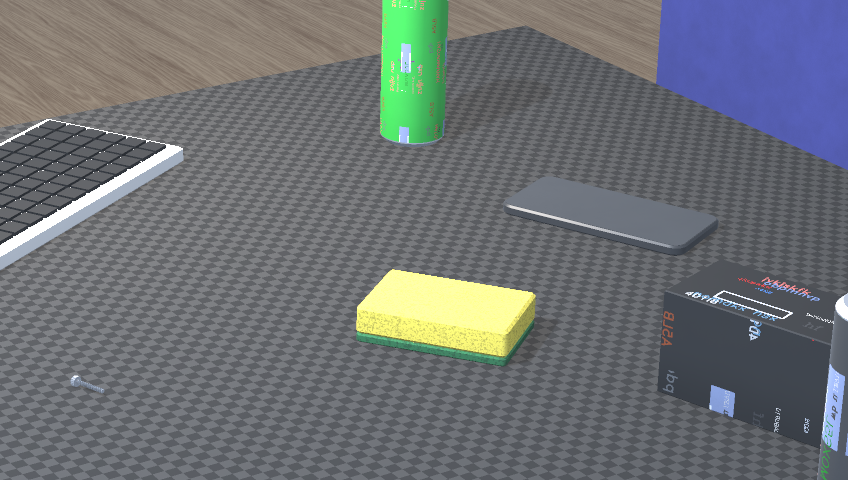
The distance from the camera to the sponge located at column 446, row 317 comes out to 1.59 metres.
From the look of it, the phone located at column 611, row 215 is 1.81 metres from the camera.
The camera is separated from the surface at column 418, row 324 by 1.59 metres.
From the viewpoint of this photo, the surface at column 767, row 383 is 1.50 metres away.
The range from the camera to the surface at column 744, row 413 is 1.52 metres.
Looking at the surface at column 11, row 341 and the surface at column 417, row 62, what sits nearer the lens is the surface at column 11, row 341.
